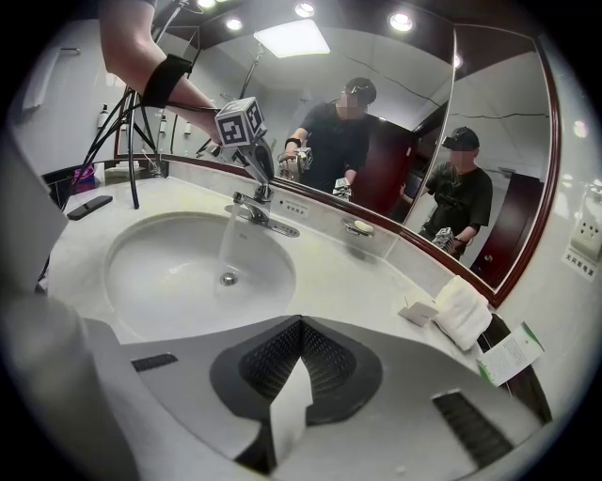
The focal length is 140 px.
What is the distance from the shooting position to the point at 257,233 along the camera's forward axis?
0.389 metres

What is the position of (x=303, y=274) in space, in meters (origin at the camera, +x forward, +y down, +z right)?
(0.282, 0.063, 0.002)

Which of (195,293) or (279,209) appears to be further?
(279,209)

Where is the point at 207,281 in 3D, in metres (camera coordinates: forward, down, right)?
(0.368, 0.113, -0.282)

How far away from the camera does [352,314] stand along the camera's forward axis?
221 millimetres

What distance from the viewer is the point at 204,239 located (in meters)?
0.398

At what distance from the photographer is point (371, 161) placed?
4.530ft

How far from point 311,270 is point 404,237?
1.090 feet

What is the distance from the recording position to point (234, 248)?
42.5 cm

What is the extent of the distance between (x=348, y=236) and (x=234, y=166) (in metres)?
0.510

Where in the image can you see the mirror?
(395, 114)

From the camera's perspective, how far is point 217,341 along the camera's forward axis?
0.202 ft

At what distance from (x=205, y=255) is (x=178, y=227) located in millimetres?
121

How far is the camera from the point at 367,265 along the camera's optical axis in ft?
1.287

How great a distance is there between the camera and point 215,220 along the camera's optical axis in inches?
15.43

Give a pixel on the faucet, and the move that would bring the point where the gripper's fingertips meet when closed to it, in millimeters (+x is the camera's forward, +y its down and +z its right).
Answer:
[256, 209], offset (283, -149, -125)

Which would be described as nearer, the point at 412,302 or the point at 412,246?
the point at 412,302

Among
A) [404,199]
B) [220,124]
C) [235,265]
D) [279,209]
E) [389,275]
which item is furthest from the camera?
[404,199]

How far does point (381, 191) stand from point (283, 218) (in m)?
1.506
